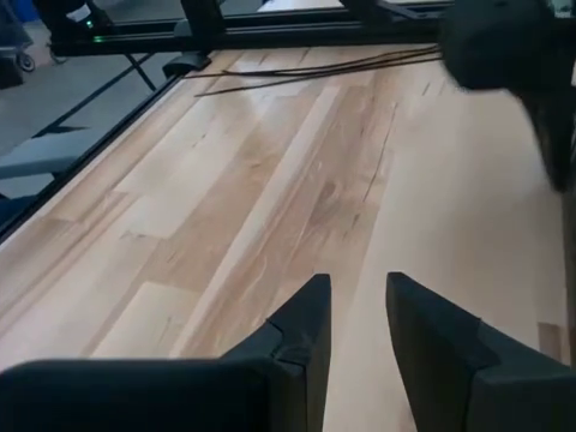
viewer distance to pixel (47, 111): 92.9 inches
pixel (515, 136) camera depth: 10.9 inches
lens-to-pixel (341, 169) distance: 11.5 inches
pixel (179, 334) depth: 8.4 inches
